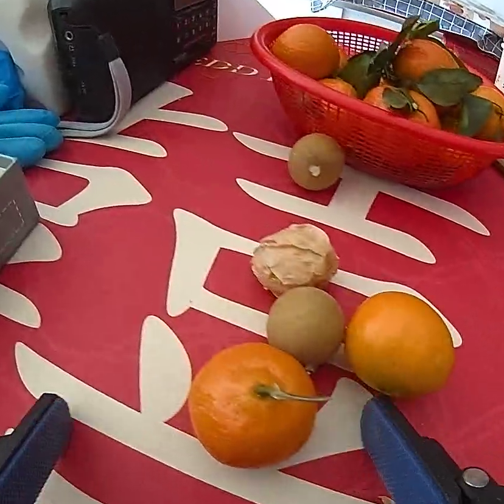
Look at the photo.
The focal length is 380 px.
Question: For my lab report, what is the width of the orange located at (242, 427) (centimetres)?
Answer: Something like 3.3cm.

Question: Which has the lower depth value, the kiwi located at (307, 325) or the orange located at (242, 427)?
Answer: Going with the orange.

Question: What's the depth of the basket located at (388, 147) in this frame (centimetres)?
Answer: About 14.5cm from the camera.

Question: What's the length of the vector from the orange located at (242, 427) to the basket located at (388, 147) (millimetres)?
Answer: Close to 134mm.

